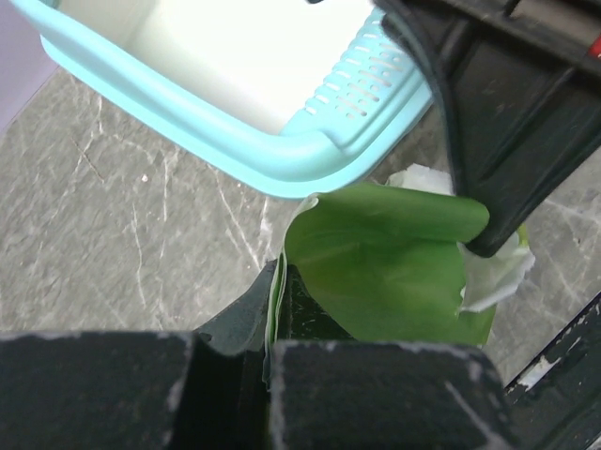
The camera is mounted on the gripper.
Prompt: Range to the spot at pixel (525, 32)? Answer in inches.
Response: 4.9

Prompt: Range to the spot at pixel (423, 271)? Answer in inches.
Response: 6.5

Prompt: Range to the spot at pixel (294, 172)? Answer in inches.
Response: 11.3

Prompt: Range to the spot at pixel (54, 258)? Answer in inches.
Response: 19.0

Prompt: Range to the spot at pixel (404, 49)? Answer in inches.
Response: 7.1

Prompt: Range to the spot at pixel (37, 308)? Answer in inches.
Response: 18.6

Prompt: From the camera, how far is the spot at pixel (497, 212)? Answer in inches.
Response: 6.0

